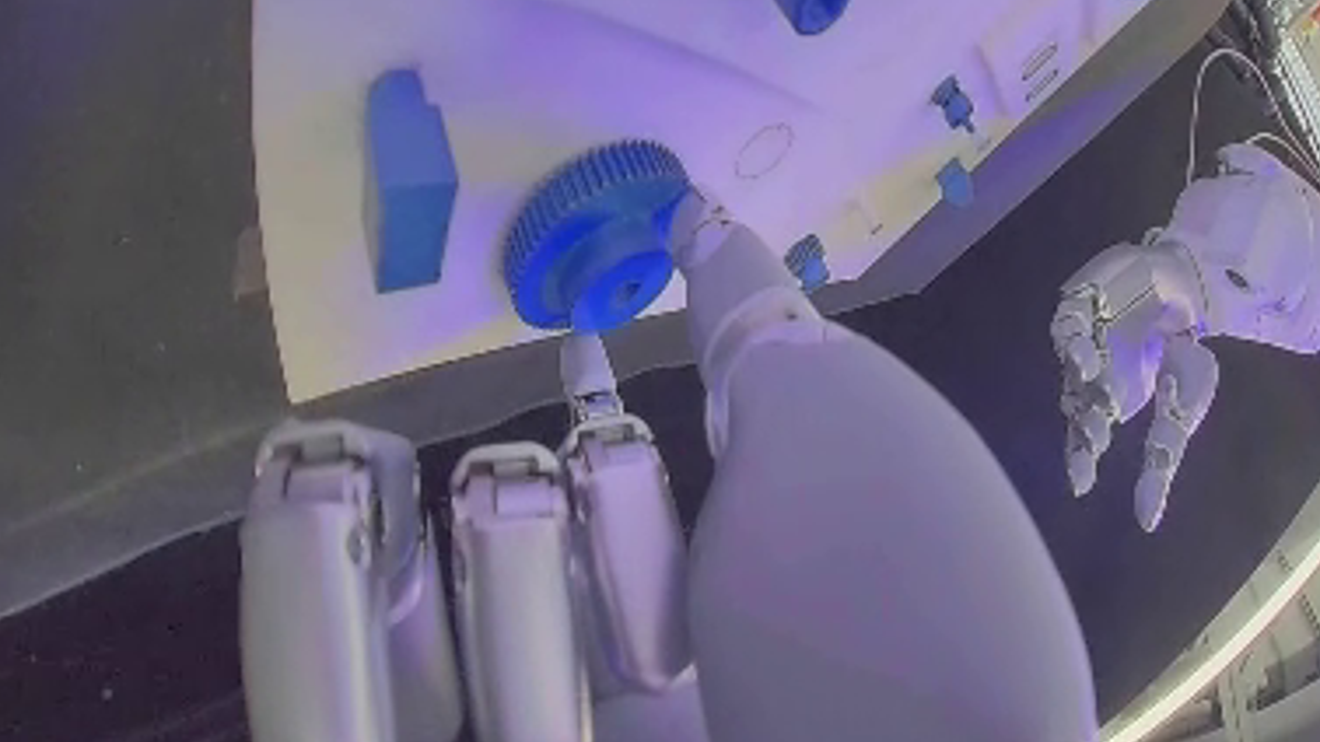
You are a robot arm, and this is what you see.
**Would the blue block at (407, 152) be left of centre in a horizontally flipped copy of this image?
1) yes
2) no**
2) no

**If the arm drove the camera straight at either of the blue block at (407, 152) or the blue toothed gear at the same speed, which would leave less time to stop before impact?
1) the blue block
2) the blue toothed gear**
1) the blue block

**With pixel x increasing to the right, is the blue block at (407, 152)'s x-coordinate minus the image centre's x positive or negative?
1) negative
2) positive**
1) negative

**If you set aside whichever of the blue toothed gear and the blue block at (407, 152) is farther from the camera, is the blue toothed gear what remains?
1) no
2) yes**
1) no

